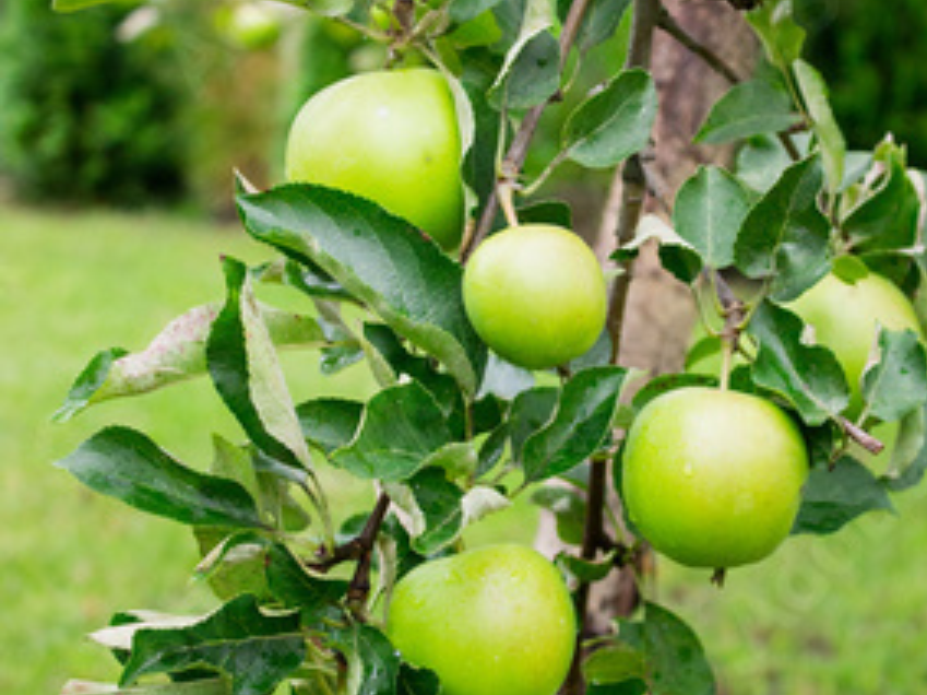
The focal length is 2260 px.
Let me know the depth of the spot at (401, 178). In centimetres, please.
76.5
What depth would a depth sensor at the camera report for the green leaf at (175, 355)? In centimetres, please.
78.6
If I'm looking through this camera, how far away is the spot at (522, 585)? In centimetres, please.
74.9
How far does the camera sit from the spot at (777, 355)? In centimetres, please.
76.2
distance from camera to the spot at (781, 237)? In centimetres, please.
79.0
